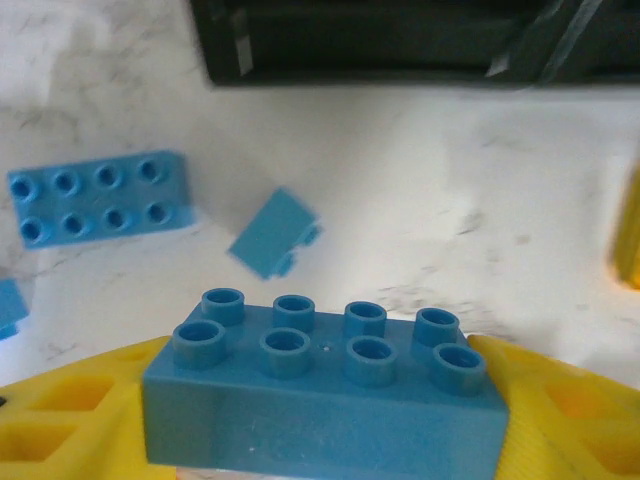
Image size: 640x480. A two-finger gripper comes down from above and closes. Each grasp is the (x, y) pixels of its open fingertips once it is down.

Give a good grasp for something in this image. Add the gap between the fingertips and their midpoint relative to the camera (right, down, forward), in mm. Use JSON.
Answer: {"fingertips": [[238, 196], [320, 265]], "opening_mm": 46, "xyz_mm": [-17, -3, 169]}

